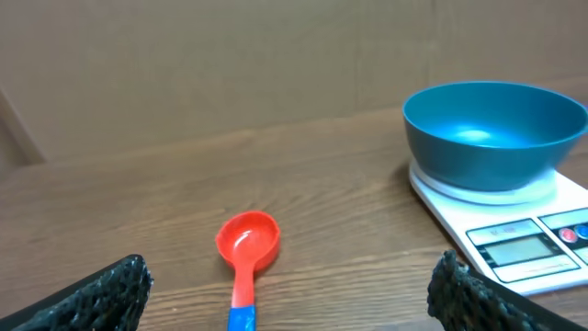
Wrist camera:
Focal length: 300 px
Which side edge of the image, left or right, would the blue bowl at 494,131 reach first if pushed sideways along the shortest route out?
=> Right
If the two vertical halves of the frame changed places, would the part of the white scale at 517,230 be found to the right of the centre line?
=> No
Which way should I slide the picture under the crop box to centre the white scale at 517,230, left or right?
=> Left
